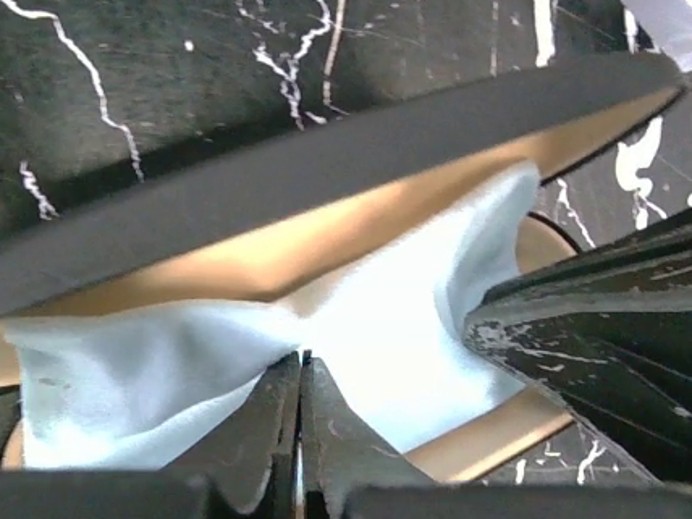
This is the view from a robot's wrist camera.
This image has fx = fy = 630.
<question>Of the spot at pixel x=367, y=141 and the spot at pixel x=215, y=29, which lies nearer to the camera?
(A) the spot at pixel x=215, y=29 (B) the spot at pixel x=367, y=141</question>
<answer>(B)</answer>
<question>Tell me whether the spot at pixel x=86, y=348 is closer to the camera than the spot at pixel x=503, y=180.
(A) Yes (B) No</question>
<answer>(A)</answer>
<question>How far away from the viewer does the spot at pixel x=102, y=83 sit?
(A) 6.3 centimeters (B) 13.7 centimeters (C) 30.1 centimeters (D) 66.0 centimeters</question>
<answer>(B)</answer>
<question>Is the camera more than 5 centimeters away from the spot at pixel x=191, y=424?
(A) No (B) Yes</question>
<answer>(B)</answer>
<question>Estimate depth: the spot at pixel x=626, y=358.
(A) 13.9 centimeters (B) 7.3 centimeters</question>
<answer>(A)</answer>
